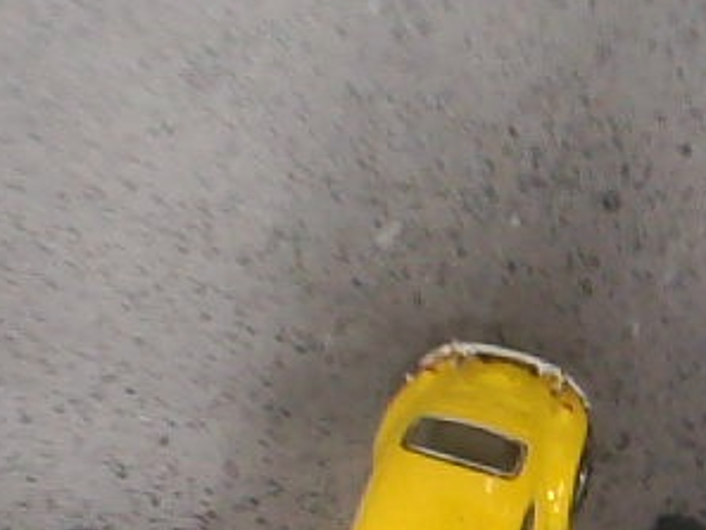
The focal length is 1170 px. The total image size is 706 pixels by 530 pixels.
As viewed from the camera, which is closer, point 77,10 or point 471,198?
point 471,198

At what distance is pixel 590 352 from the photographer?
0.269 meters

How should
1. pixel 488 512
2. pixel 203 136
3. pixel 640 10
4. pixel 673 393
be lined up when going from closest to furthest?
pixel 488 512
pixel 673 393
pixel 640 10
pixel 203 136

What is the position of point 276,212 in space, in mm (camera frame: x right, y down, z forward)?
(-19, -13, 301)

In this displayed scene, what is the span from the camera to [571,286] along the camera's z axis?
0.897 feet

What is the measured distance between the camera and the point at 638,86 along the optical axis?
0.279 meters

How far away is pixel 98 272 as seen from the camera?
314 mm

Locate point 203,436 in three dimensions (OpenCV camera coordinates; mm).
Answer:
(-38, 43, 295)

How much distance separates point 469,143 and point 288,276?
5.6cm

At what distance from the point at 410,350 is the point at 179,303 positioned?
2.51 inches

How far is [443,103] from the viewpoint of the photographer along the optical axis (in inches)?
11.57

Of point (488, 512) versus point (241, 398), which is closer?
point (488, 512)

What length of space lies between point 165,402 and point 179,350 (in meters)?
0.014

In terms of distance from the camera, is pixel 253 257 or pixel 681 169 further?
pixel 253 257

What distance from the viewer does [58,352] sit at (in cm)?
31.2

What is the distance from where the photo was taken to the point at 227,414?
0.964ft

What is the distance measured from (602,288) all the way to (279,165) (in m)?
0.089

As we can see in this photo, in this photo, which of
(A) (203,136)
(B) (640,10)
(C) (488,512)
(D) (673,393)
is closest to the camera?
(C) (488,512)

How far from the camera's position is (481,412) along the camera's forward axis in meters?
0.248

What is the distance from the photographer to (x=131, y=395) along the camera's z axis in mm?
303

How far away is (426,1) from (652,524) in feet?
0.460

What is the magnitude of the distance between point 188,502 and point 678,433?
0.121 m

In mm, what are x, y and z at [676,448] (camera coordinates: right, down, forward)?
(72, 41, 259)
